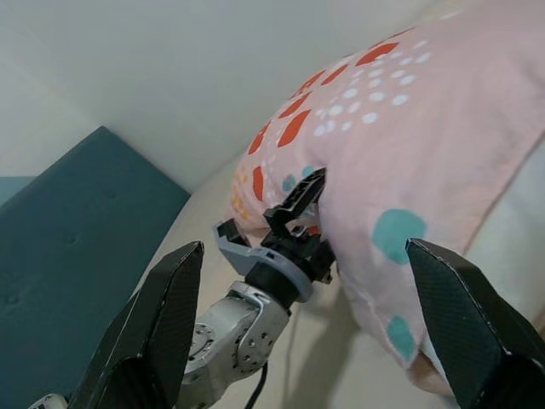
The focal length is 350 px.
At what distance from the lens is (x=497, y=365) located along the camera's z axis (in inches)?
2.60

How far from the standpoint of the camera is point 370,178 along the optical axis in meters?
0.252

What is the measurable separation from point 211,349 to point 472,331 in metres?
0.196

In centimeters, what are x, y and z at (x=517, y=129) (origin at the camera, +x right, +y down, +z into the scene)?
(14.5, -4.1, 20.4)

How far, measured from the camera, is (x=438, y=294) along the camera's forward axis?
93mm

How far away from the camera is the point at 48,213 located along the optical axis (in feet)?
3.254

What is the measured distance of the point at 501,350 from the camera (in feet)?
0.213

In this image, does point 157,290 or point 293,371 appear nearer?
point 157,290

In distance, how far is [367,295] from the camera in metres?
0.247

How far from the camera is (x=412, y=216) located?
213mm

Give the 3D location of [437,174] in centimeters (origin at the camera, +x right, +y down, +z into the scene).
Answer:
(10.2, -1.5, 21.4)

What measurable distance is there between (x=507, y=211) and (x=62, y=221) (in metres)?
1.106

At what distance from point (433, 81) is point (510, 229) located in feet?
0.429

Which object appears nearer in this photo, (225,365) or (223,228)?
(225,365)

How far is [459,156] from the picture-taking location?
0.211 m

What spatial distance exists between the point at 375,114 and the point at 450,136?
81mm

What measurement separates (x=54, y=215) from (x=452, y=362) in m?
1.140

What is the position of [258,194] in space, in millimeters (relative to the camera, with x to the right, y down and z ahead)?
(-20, -6, 486)

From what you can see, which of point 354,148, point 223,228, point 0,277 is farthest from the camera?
point 0,277

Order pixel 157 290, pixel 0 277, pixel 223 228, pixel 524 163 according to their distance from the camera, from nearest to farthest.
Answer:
1. pixel 157 290
2. pixel 524 163
3. pixel 223 228
4. pixel 0 277

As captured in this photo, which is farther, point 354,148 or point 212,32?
point 212,32

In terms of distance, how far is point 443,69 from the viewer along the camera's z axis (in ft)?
0.877

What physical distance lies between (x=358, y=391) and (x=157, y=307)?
0.888ft
